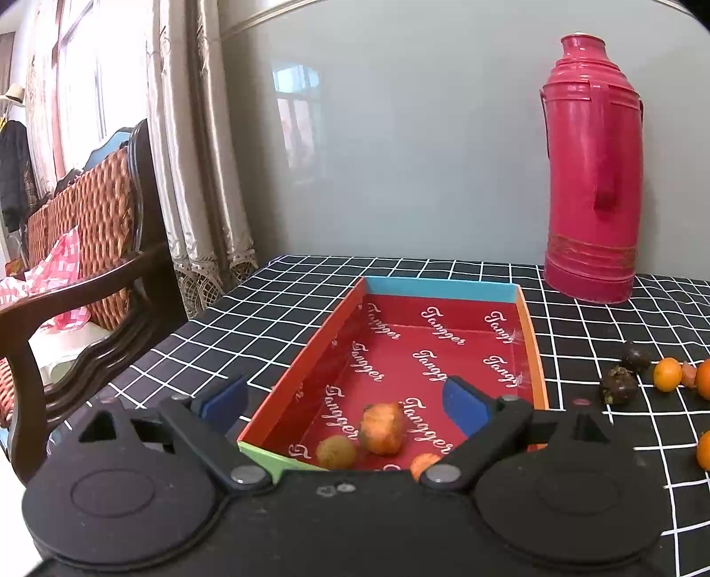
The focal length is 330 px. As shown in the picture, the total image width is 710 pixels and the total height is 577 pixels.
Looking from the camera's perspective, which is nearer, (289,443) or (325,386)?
(289,443)

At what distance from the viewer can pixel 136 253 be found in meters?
0.654

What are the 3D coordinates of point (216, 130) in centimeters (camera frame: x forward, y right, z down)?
(55.7, -26.2, -34.0)

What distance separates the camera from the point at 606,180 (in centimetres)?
27.2

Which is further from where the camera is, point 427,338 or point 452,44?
point 452,44

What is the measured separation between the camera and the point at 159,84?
1.607 ft

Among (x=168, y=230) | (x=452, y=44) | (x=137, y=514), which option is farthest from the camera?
(x=168, y=230)

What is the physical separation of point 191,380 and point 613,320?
0.506m

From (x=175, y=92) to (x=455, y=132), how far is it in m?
0.531

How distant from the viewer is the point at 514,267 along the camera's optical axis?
1.622ft

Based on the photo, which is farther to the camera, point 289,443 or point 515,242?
point 515,242

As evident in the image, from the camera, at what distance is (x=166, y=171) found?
22.20 inches

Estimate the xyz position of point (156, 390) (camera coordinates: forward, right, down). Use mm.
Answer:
(309, -209, 97)

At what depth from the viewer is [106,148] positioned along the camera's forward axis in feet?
2.459

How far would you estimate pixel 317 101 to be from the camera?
1.808 ft

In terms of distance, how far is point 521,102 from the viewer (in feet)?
1.351

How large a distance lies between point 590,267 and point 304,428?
0.396 meters

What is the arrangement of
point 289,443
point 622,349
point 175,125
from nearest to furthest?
point 289,443 → point 622,349 → point 175,125

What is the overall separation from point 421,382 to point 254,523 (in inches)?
9.99

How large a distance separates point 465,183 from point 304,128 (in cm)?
32.6

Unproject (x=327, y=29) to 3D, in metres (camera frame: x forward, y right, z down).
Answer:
(0.475, -0.041, -0.522)

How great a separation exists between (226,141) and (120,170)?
35.1cm

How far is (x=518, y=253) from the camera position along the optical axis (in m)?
0.516
